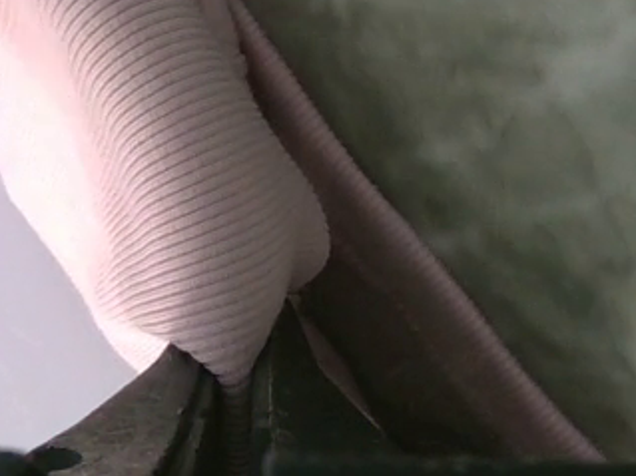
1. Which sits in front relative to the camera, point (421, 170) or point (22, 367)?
Going with point (421, 170).
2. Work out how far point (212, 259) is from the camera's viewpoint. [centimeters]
Maybe 11.6 centimeters.
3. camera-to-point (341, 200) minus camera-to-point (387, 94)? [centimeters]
Point (341, 200) sits 2.0 centimeters further back.
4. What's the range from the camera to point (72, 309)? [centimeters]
Looks like 28.7 centimeters.
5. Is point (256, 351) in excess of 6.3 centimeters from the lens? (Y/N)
Y
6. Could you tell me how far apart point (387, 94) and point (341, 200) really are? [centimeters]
roughly 2.7 centimeters
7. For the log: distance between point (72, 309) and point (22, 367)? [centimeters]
Best guess: 2.7 centimeters.
